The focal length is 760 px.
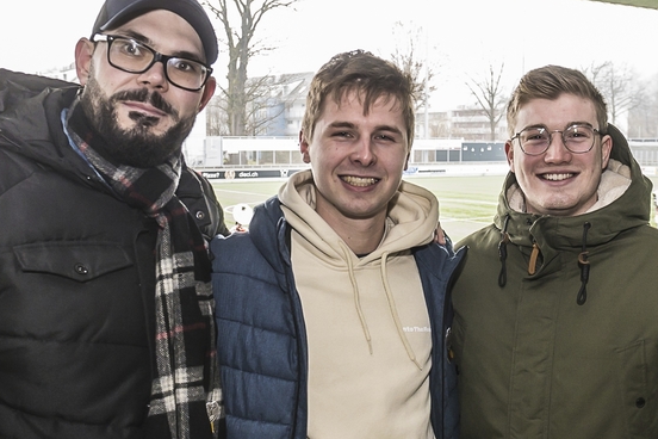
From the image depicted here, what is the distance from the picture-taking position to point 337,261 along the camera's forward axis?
4.85 ft

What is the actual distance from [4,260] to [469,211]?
966 cm

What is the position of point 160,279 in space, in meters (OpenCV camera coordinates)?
(-0.28, 0.10, 1.31)

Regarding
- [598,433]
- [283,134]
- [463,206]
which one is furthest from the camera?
[463,206]

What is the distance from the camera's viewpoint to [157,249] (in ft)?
4.39

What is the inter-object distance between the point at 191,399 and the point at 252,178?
130 inches

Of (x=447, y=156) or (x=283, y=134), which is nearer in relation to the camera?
(x=283, y=134)

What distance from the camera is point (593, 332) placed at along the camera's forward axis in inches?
57.9

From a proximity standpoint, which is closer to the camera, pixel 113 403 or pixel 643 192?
pixel 113 403

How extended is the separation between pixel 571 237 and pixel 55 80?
105 cm

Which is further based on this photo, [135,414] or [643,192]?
[643,192]

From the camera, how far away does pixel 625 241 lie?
152 centimetres

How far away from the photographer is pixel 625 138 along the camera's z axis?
1639 millimetres

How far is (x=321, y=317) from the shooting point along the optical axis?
1.43 metres

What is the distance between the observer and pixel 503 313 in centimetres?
158

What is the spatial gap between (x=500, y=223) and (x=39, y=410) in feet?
3.31

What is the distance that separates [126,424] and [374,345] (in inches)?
18.4

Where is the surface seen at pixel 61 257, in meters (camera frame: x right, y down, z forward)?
(-0.41, 0.06, 1.21)

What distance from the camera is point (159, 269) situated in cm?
132

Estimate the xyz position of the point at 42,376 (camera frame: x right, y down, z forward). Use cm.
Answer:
(-43, 24, 118)

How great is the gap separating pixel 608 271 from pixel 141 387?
924mm

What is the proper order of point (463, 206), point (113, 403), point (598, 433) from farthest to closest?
point (463, 206) > point (598, 433) > point (113, 403)

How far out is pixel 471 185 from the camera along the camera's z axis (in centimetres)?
651
